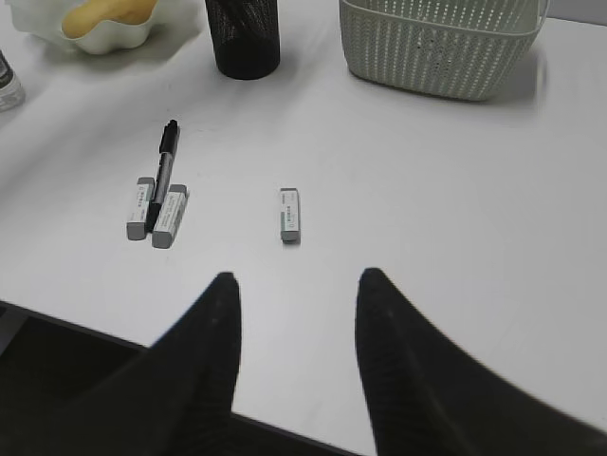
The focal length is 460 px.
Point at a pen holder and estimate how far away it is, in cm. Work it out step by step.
Pixel: (246, 38)
Edge pixels: (212, 40), (278, 37)
Size in the image = √((278 - 212)² + (40 - 37)²) = 66 px
Real size ≈ 7.0 cm
Depth = focal length · real size / size in the image = 460 · 7.0 / 66 = 48.8 cm
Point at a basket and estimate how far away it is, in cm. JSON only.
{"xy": [440, 48], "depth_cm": 43.2}
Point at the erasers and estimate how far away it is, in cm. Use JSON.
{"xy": [139, 208], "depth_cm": 39.0}
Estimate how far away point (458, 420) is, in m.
0.061
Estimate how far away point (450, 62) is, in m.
0.441
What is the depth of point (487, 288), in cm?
35.7
